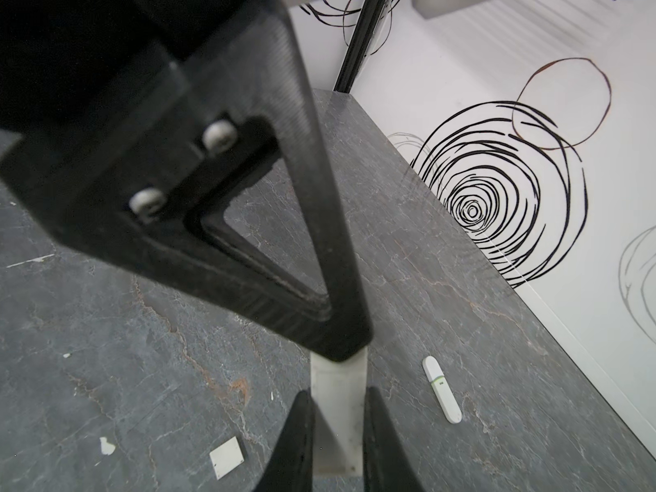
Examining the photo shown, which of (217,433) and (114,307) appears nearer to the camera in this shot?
(217,433)

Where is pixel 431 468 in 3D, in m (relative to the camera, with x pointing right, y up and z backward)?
(0.090, -0.180, -0.237)

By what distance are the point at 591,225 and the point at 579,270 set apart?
0.213 ft

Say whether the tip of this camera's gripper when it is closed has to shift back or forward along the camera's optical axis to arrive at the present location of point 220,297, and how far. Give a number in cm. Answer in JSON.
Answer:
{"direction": "back", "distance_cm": 2.4}

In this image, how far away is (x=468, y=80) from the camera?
1.612ft

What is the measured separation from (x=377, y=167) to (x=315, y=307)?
46.2 cm

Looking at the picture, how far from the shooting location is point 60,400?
0.18 meters

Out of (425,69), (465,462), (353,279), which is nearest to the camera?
(353,279)

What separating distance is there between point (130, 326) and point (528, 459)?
38.9 cm

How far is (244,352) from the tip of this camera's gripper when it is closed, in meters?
0.16

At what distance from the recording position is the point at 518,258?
46.9cm

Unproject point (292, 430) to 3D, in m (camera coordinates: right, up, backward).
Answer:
(-0.009, -0.045, -0.073)

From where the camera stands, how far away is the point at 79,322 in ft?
0.68

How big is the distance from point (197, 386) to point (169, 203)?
191mm

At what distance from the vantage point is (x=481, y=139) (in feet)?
1.61

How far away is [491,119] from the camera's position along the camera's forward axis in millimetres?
472

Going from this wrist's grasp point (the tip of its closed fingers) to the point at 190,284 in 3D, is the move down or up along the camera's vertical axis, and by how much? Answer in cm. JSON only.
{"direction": "up", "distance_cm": 4.1}

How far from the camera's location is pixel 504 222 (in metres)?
0.48

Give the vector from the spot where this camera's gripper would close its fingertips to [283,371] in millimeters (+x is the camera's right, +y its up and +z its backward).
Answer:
(-42, -51, -144)

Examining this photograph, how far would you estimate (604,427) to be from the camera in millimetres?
339

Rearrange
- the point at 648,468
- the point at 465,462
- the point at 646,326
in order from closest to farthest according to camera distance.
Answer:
1. the point at 465,462
2. the point at 648,468
3. the point at 646,326

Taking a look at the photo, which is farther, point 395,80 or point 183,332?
point 395,80

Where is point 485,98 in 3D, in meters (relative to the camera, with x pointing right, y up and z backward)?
(0.278, 0.242, -0.474)

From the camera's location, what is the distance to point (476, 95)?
485 mm

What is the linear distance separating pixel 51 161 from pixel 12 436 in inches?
8.09

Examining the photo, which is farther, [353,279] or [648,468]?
[648,468]

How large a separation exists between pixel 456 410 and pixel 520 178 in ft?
1.22
